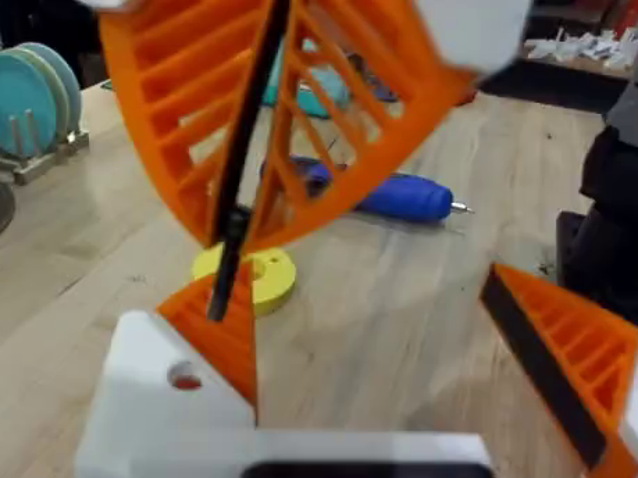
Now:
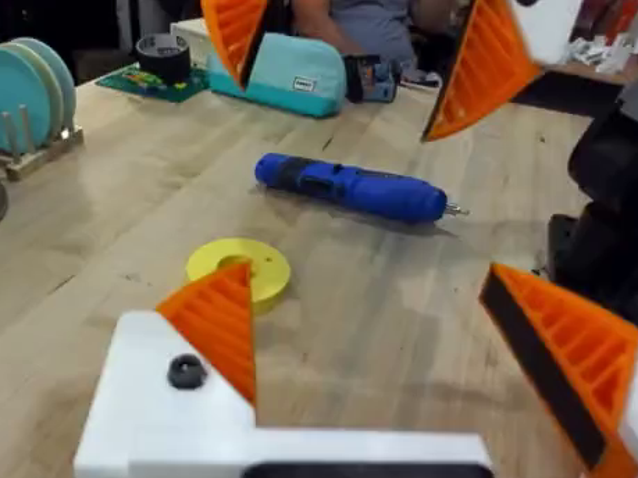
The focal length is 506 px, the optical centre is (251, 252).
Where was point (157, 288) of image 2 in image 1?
[162, 289]
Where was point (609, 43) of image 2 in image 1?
[617, 38]
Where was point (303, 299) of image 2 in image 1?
[309, 299]
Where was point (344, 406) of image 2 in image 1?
[350, 405]
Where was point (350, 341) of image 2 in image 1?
[357, 340]
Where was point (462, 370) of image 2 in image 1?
[469, 368]
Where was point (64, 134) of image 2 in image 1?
[70, 137]
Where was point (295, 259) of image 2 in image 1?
[300, 259]
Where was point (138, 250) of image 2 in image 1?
[144, 252]
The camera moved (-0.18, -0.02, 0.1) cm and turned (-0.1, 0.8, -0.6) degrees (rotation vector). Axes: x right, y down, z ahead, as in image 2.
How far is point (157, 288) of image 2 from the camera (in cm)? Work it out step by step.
Same point in image 1: (162, 289)
Lens distortion: small
With the camera's turn undone = (162, 289) rotated by (0.1, -0.8, 0.6) degrees = (154, 287)
Parallax in x = 154 - 157 = -3 px, too small to triangulate
Estimated depth ≈ 42.9 cm
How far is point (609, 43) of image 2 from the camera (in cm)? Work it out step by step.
Same point in image 1: (617, 38)
Lens distortion: small
With the camera's turn undone = (617, 38) rotated by (0.1, -0.8, 0.6) degrees = (609, 43)
Parallax in x = 609 - 609 = 0 px, too small to triangulate
Estimated depth ≈ 152.6 cm
